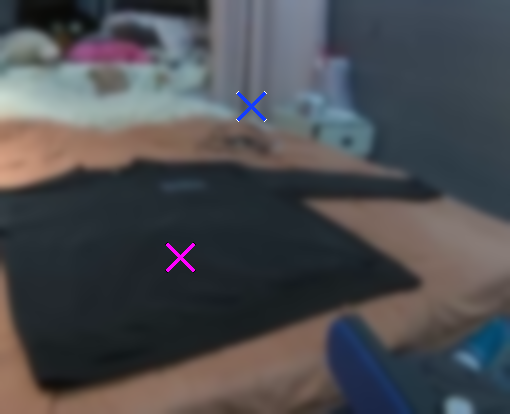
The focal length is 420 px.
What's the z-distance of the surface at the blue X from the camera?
Roughly 83.1 in.

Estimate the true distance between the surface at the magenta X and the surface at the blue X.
Roughly 65.0 in.

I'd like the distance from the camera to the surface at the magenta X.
Roughly 22.4 in.

